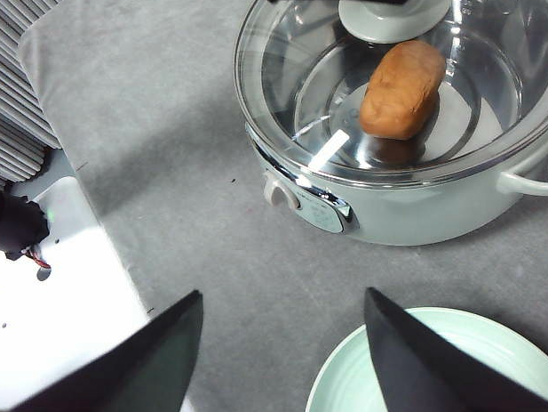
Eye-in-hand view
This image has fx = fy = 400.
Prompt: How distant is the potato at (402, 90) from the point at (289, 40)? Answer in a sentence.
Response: I'd say 0.117 meters.

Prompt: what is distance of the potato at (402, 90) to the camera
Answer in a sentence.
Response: The potato at (402, 90) sits about 0.307 meters away.

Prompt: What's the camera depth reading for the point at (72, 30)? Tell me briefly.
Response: 0.627 meters, roughly.

